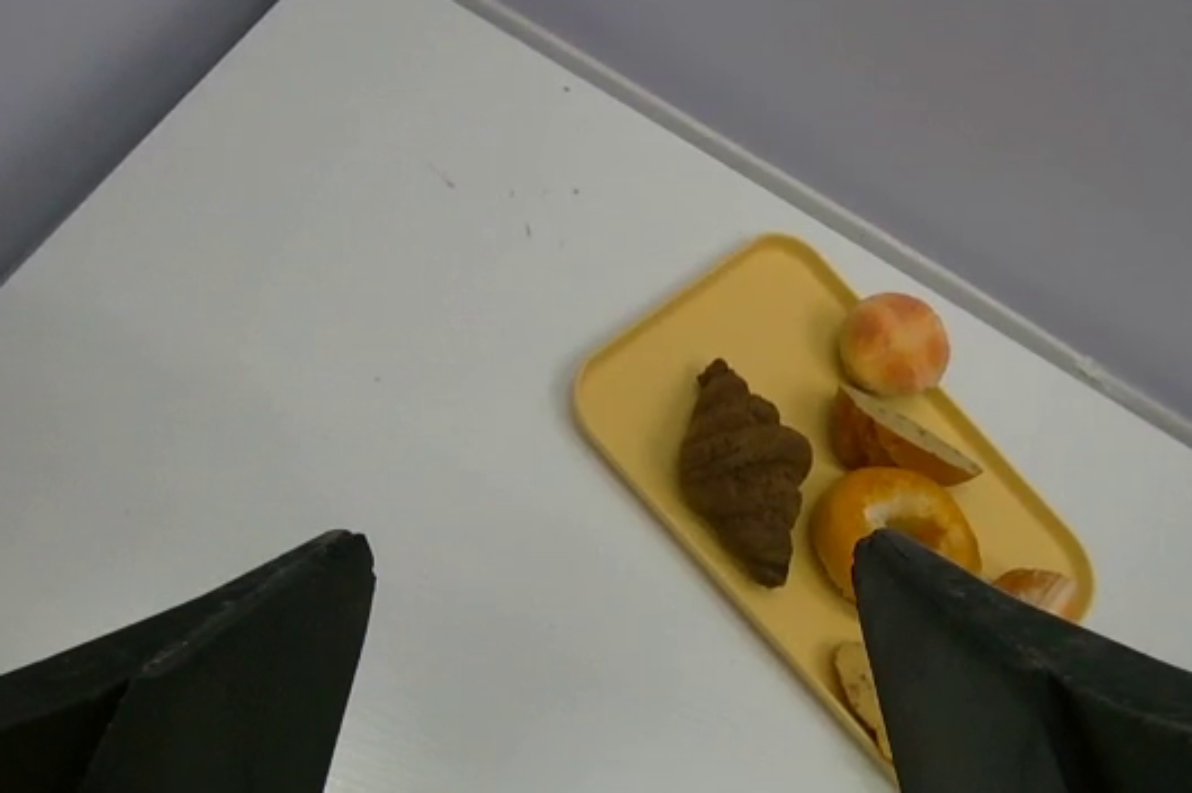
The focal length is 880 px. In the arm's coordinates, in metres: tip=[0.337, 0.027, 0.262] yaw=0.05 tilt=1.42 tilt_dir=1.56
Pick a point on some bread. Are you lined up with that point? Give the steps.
Bread: pixel (873, 433)
Where the gripper would land if it went straight down: (384, 771)
Gap right in the image: about 0.233 m
Gap up in the image: about 0.187 m
Image right, in the arm's axes = (cos(yaw), sin(yaw)) = (cos(0.05), sin(0.05)) = (0.999, 0.050)
Image up, in the arm's axes = (-sin(yaw), cos(yaw)) = (-0.050, 0.999)
Move = gap right * image right + gap up * image up = 0.233 * (0.999, 0.050) + 0.187 * (-0.050, 0.999) = (0.223, 0.198) m
Target = tip + move = (0.337, 0.027) + (0.223, 0.198) = (0.560, 0.225) m
Distance to move = sqrt(0.223^2 + 0.198^2) = 0.298 m
Lined up (within 0.02 m)? 0.298 >= 0.02, so no
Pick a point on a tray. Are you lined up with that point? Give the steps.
Tray: pixel (767, 312)
Where the gripper would land if it went straight down: (384, 771)
Gap right in the image: about 0.187 m
Gap up in the image: about 0.276 m
Image right, in the arm's axes = (cos(yaw), sin(yaw)) = (cos(0.05), sin(0.05)) = (0.999, 0.050)
Image up, in the arm's axes = (-sin(yaw), cos(yaw)) = (-0.050, 0.999)
Move = gap right * image right + gap up * image up = 0.187 * (0.999, 0.050) + 0.276 * (-0.050, 0.999) = (0.173, 0.285) m
Target = tip + move = (0.337, 0.027) + (0.173, 0.285) = (0.510, 0.312) m
Distance to move = sqrt(0.173^2 + 0.285^2) = 0.333 m
Lined up (within 0.02 m)? 0.333 >= 0.02, so no
